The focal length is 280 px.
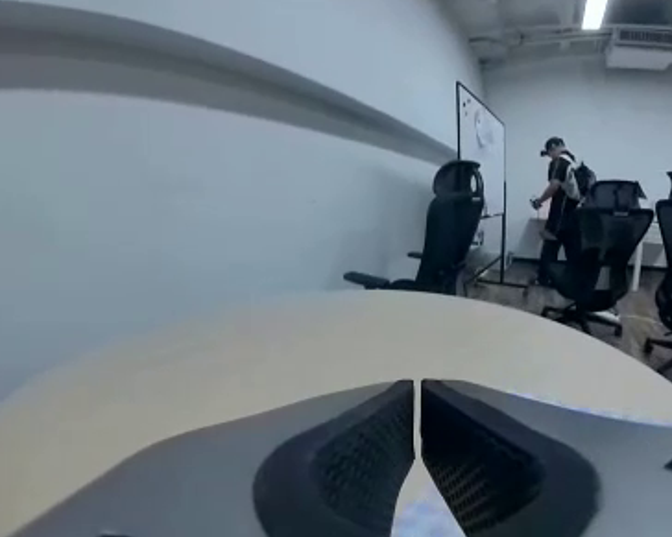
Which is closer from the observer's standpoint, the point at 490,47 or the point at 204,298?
the point at 204,298

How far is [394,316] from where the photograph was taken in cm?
56.8

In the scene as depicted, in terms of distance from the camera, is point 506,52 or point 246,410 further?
point 506,52

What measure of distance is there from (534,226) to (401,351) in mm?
3757

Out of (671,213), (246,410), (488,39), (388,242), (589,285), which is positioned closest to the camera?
(246,410)

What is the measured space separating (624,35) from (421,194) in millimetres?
3296

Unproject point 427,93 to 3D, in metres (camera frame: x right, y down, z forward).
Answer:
(0.649, -1.377, 1.844)

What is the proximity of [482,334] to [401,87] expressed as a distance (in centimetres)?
170.6

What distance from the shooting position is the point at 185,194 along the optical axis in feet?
2.925

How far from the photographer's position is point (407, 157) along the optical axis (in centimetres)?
198.5

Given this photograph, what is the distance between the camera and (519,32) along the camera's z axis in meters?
2.134

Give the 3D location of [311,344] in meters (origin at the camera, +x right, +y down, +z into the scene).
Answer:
(-0.045, 0.130, 0.487)

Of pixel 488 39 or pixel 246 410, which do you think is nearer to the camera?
pixel 246 410

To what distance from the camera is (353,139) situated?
4.904 feet

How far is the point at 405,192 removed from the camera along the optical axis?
78.58 inches

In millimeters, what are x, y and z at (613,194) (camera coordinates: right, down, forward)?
(1409, -373, 946)

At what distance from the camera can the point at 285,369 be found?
0.416 m

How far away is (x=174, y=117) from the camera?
2.669ft

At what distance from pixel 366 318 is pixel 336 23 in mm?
1344

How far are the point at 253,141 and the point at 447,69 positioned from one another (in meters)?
2.234

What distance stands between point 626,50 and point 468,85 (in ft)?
6.997

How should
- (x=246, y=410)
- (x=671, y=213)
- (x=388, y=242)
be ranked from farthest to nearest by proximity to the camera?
(x=388, y=242)
(x=671, y=213)
(x=246, y=410)

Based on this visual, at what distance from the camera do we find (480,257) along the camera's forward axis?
2884 mm
